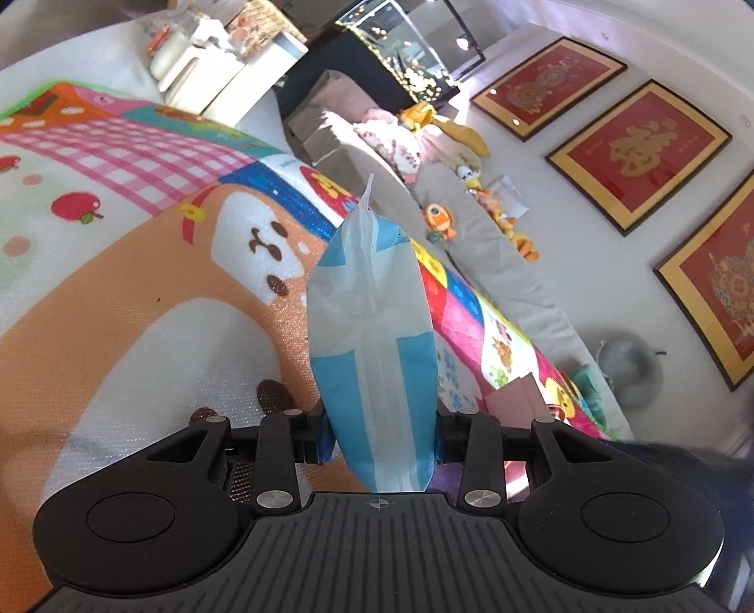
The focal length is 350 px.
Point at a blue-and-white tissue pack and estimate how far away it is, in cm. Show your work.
Position in the image: (372, 354)
Edge pixels: (309, 342), (432, 330)
Apparent size = √((432 - 309)² + (342 - 330)²) = 124 px
Actual size ≈ 3.6 cm
Depth = focal length × actual size / apparent size = 350 × 3.6 / 124 = 10.2 cm
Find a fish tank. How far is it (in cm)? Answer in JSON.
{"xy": [389, 30], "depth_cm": 179.3}
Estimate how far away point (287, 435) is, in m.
0.085
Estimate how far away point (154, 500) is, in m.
0.052
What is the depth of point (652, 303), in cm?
119.6
